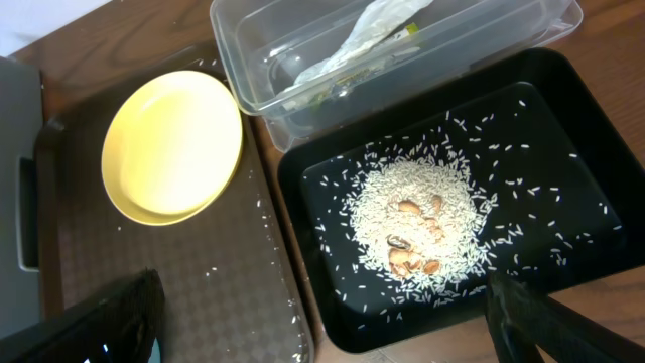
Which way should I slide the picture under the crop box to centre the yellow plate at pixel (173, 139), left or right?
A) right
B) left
A)

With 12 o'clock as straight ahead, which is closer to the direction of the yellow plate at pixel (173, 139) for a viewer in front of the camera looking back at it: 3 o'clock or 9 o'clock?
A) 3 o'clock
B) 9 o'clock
A)

